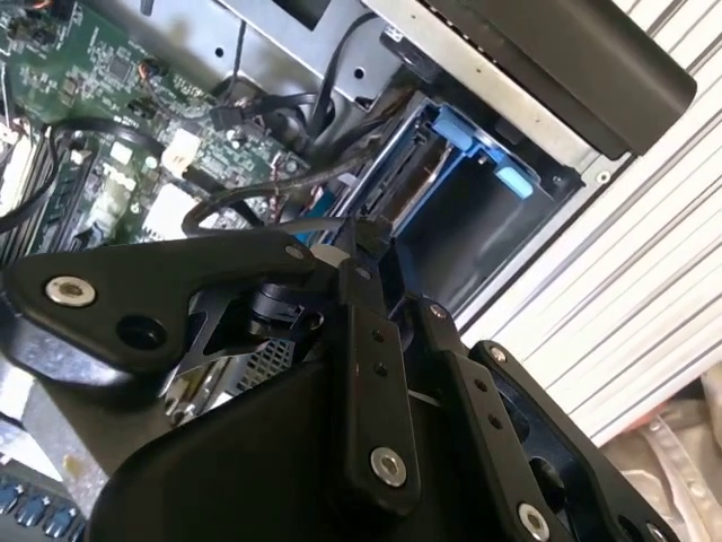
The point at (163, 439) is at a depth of 6.1 cm.
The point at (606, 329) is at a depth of 38.4 cm.
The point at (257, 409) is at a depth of 7.1 cm.
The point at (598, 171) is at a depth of 16.4 cm.
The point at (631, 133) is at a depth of 15.6 cm.
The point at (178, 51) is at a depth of 30.3 cm.
